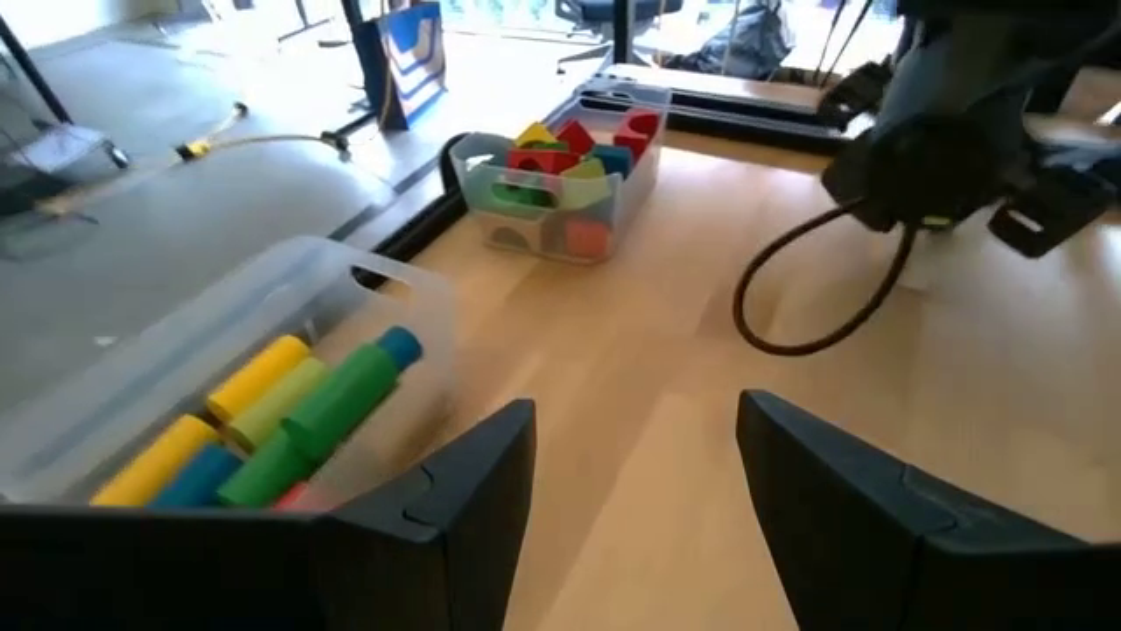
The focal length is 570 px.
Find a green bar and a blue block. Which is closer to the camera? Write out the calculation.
Green bar: at (251, 428), depth ≈ 31.5 cm
Blue block: at (617, 158), depth ≈ 45.2 cm
Depths: 31.5 < 45.2
Closer: green bar
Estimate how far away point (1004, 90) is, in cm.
24.2
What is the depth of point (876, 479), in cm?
6.8
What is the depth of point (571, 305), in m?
0.43
